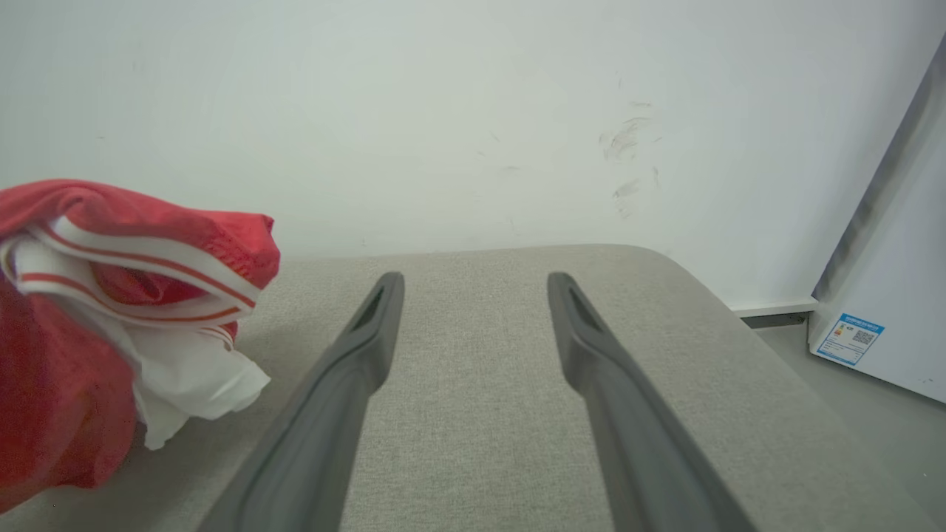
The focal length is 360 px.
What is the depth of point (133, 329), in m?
0.191
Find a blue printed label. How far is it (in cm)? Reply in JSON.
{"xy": [855, 333], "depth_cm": 67.5}
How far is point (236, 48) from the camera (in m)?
0.495
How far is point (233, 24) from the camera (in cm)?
48.0
